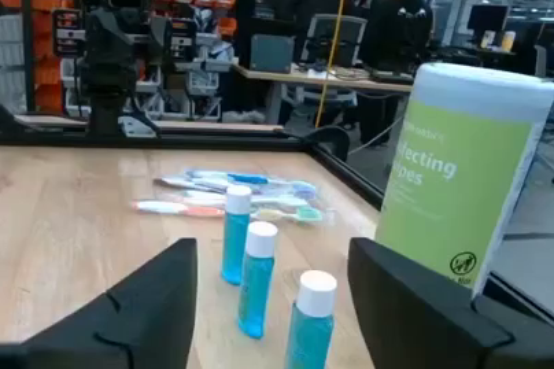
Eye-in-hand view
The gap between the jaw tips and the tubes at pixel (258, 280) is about 9.0 inches.
